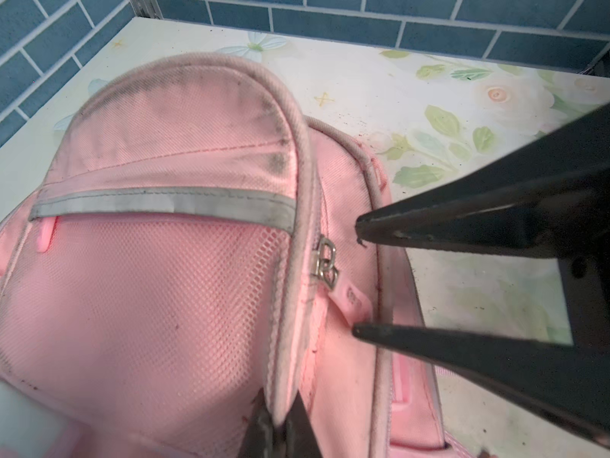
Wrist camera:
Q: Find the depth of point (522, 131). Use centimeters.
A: 31.4 cm
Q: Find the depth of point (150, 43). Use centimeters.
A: 41.3 cm
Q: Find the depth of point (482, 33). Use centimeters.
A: 39.9 cm
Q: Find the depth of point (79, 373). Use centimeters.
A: 11.4 cm
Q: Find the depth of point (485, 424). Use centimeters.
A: 18.3 cm
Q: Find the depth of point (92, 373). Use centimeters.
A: 11.0 cm
